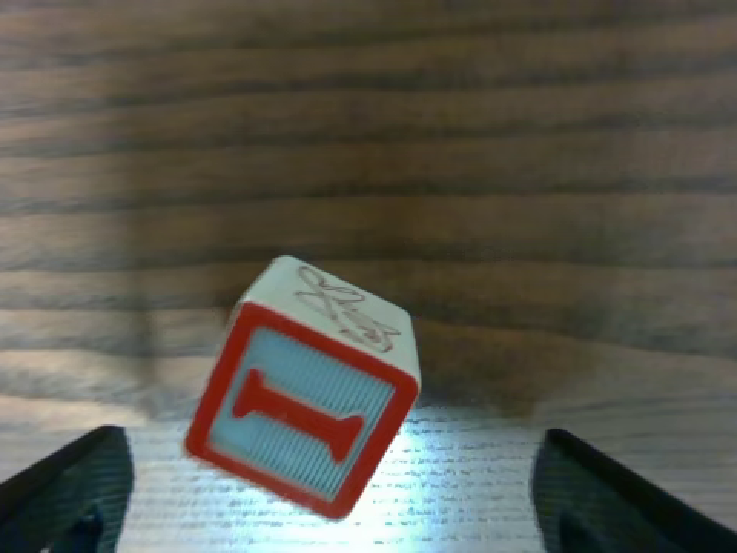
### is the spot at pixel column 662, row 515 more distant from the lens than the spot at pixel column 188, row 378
No

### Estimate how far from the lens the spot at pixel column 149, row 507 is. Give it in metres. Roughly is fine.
0.11 m

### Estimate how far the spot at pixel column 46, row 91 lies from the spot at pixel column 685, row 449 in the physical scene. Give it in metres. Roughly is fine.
0.15 m

